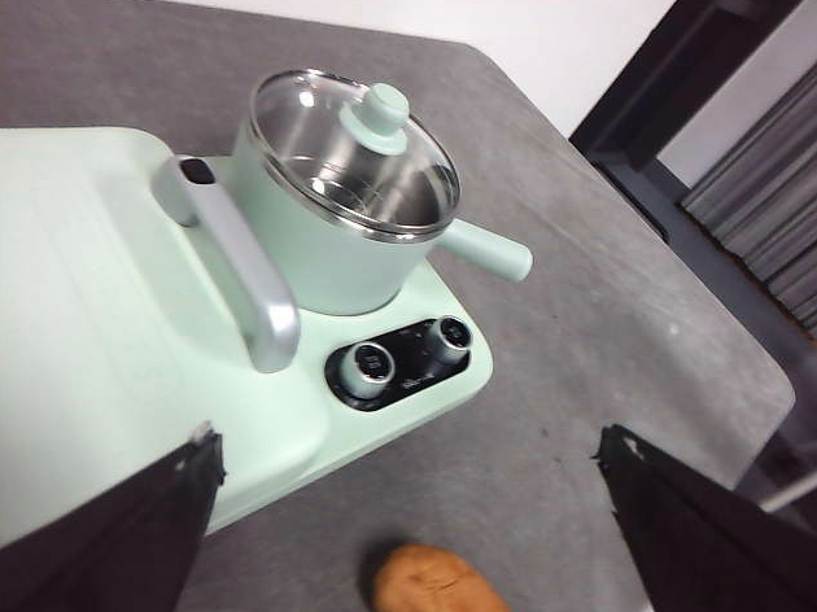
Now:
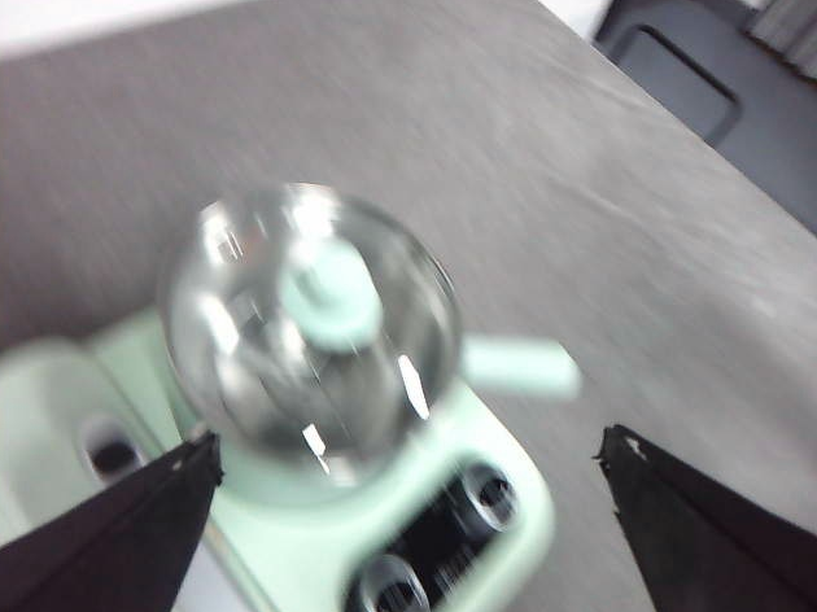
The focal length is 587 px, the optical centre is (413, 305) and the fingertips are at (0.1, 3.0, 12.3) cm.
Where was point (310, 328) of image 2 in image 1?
[356, 135]
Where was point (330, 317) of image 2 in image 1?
[373, 131]
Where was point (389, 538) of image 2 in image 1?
[371, 335]
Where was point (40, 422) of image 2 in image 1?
[127, 164]
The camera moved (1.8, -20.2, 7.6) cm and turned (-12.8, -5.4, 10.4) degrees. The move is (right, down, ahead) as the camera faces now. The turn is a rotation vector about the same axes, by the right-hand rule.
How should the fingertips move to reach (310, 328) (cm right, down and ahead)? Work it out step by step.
In image 1: (356, 135)
Lens distortion: small
With the camera's turn undone = (356, 135) rotated by (12.8, 5.4, -10.4) degrees = (364, -7)
Parallax in y = -7 - 328 = -335 px
Pixels from centre = -7 - 305 = -312 px
Depth = (focal length * move down - pixels from centre * move ahead) / parallax = (587 * (-20.2) - (-312) * 7.6) / (-335) = (-11857.4 - (-2371.2)) / (-335) = -9486.2 / (-335) = 28.3 cm
Right of the camera = (x - centre x) * depth / focal length = (310 - 413) * 28.3 / 587 = -5.0 cm
Down from the camera = (y - centre y) * depth / focal length = (328 - 305) * 28.3 / 587 = 1.1 cm
From the fingertips = (right, down, depth) - fingertips = (-5.0, 1.1, 28.3) - (0.1, 3.0, 12.3) = (-5.1, -1.9, 16.0) cm
Is that point where the fingertips would close? no
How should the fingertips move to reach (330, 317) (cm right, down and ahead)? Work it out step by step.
In image 1: (373, 131)
Lens distortion: small
With the camera's turn undone = (373, 131) rotated by (12.8, 5.4, -10.4) degrees = (381, -16)
Parallax in y = -16 - 317 = -333 px
Pixels from centre = -16 - 305 = -321 px
Depth = (focal length * move down - pixels from centre * move ahead) / parallax = (587 * (-20.2) - (-321) * 7.6) / (-333) = (-11857.4 - (-2439.6)) / (-333) = -9417.8 / (-333) = 28.3 cm
Right of the camera = (x - centre x) * depth / focal length = (330 - 413) * 28.3 / 587 = -4.0 cm
Down from the camera = (y - centre y) * depth / focal length = (317 - 305) * 28.3 / 587 = 0.6 cm
From the fingertips = (right, down, depth) - fingertips = (-4.0, 0.6, 28.3) - (0.1, 3.0, 12.3) = (-4.1, -2.4, 16.0) cm
Is that point where the fingertips would close? no
